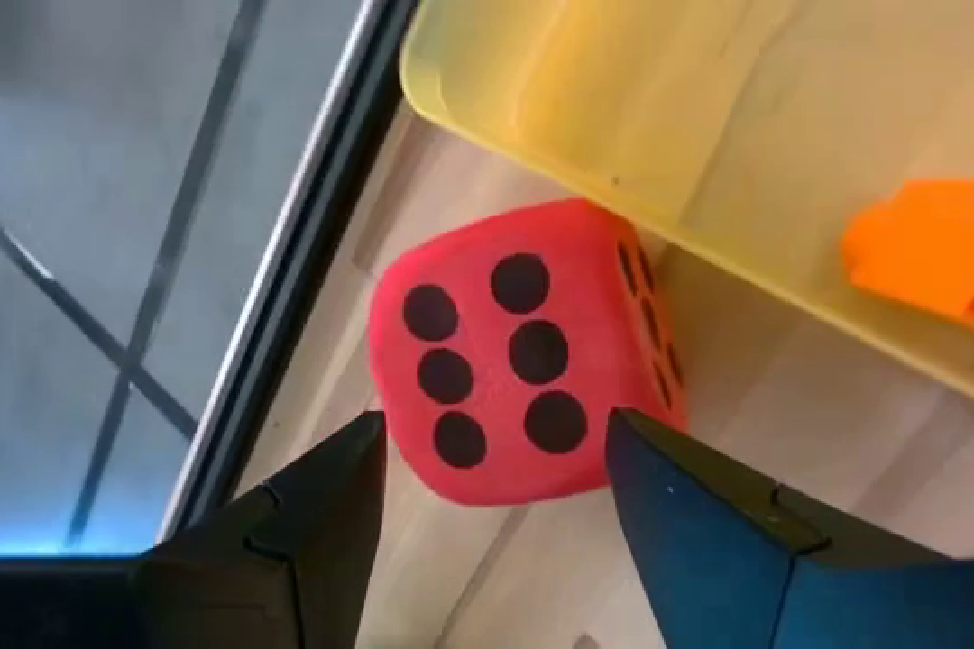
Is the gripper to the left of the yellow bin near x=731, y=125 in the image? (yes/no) Yes.
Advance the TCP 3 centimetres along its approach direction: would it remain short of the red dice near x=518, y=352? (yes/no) Yes.
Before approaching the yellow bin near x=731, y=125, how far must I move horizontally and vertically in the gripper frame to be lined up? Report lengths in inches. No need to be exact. 3 to the right, then 2 up
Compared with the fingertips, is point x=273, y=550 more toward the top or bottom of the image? Bottom.
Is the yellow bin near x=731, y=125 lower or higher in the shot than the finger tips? Higher.
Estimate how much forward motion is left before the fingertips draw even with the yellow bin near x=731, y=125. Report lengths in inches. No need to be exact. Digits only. 4
